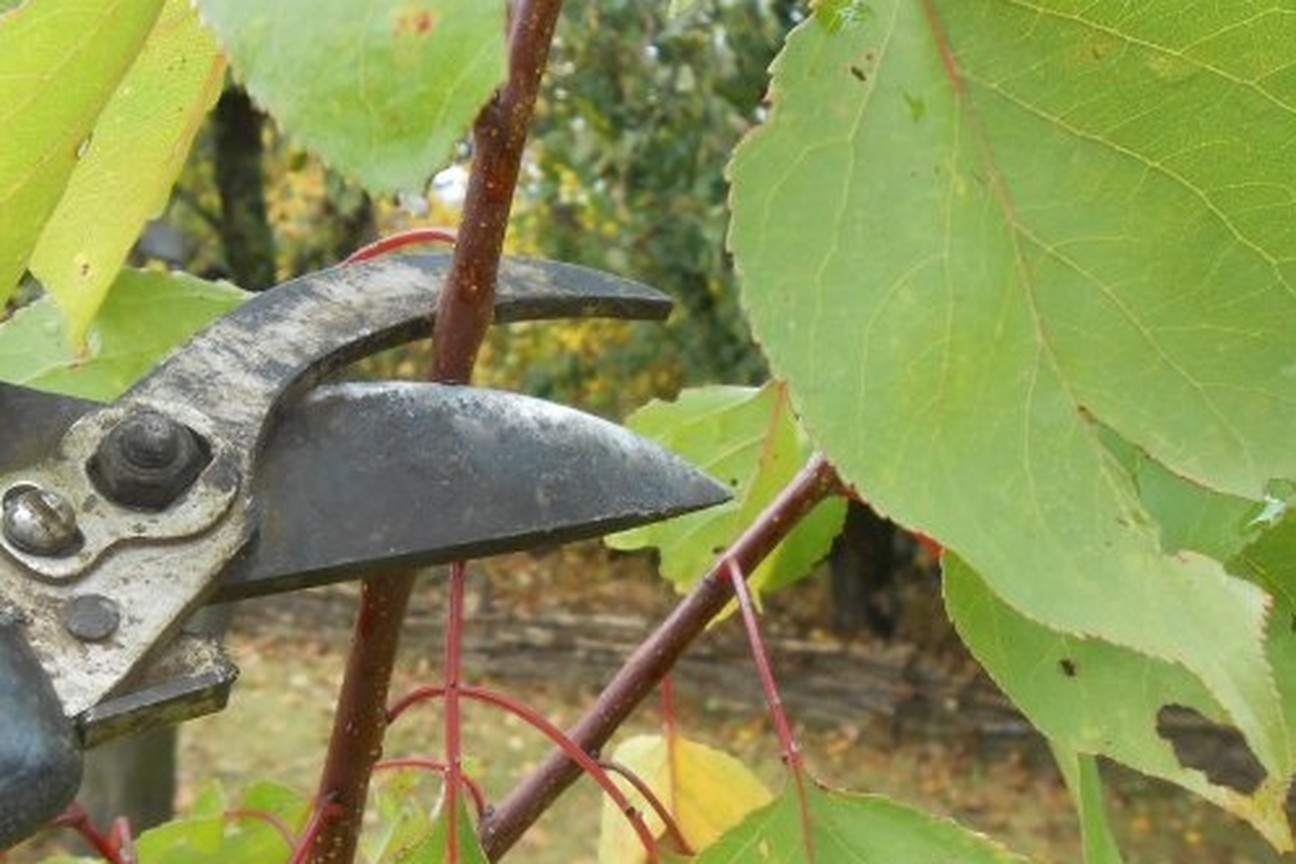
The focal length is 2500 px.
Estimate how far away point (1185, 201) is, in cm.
23.2
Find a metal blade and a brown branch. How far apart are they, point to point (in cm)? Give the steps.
Metal blade: at (441, 482), depth ~ 28.6 cm
Brown branch: at (654, 659), depth ~ 33.4 cm
Offset in the image plane ~ 3.7 cm
Depth offset = 33.4 - 28.6 = 4.8 cm
Straight-line distance = sqrt(offset in the image plane**2 + depth offset**2) = sqrt(3.7**2 + 4.8**2) = 6.1 cm
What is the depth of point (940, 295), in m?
0.232
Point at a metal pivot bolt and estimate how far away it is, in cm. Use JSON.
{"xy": [147, 461], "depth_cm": 28.7}
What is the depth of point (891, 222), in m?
0.232
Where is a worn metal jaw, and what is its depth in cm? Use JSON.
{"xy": [209, 482], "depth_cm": 28.7}
